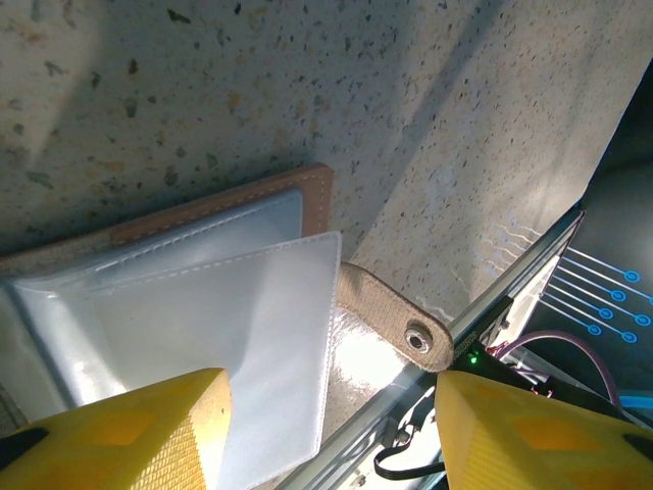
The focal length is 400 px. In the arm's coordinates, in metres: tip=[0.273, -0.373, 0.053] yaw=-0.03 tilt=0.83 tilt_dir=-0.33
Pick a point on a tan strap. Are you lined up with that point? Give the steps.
Tan strap: pixel (398, 322)
Where the gripper would land if lowered straight down: (273, 338)
Offset right in the image ≈ 0.037 m
Offset up in the image ≈ -0.014 m, ignoring height (the point only appears above the landing spot because of the viewpoint)
Image right, in the arm's axes = (cos(yaw), sin(yaw)) = (cos(-0.03), sin(-0.03)) = (1.000, -0.030)
Image up, in the arm's axes = (-sin(yaw), cos(yaw)) = (0.030, 1.000)
Move = offset right · image right + offset up · image up = 0.037 · (1.000, -0.030) + (-0.014) · (0.030, 1.000) = (0.037, -0.015) m
New position = tip + move = (0.273, -0.373) + (0.037, -0.015) = (0.310, -0.388) m
Length of the move = √(0.037² + (-0.015)²) = 0.040 m
Lined up (within 0.02 m)? 0.040 ≥ 0.02, so no
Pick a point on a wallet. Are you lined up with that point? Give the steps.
Wallet: pixel (205, 296)
Where the gripper would land if lowered straight down: (273, 338)
Offset right in the image ≈ -0.012 m
Offset up in the image ≈ 0.021 m
Image right, in the arm's axes = (cos(yaw), sin(yaw)) = (cos(-0.03), sin(-0.03)) = (1.000, -0.030)
Image up, in the arm's axes = (-sin(yaw), cos(yaw)) = (0.030, 1.000)
Move = offset right · image right + offset up · image up = -0.012 · (1.000, -0.030) + 0.021 · (0.030, 1.000) = (-0.011, 0.021) m
New position = tip + move = (0.273, -0.373) + (-0.011, 0.021) = (0.262, -0.352) m
Length of the move = √((-0.011)² + 0.021²) = 0.024 m
Lined up (within 0.02 m)? 0.024 ≥ 0.02, so no
